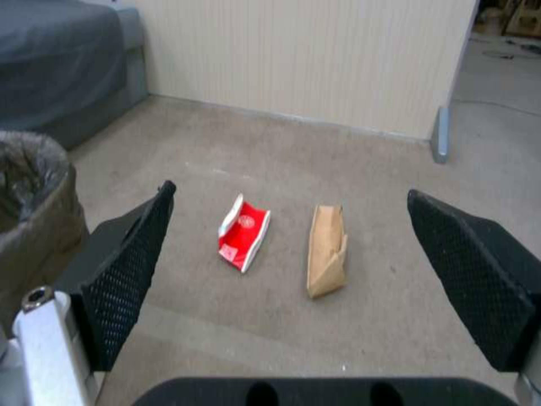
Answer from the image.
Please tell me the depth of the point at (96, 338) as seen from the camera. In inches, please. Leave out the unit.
2.8
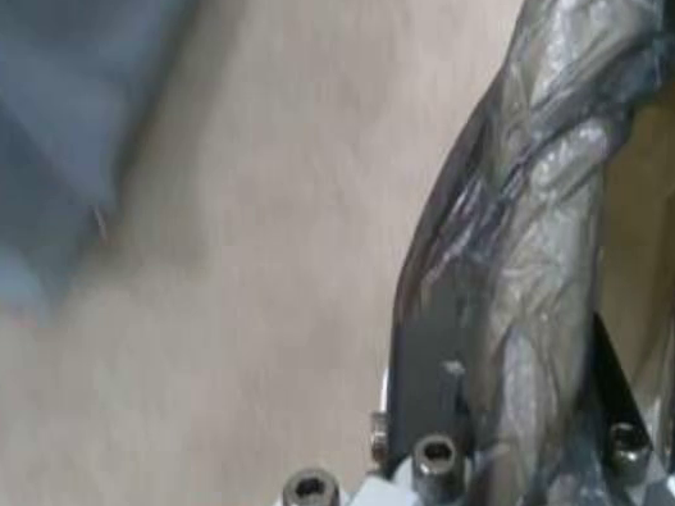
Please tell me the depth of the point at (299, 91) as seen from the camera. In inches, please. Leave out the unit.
29.5
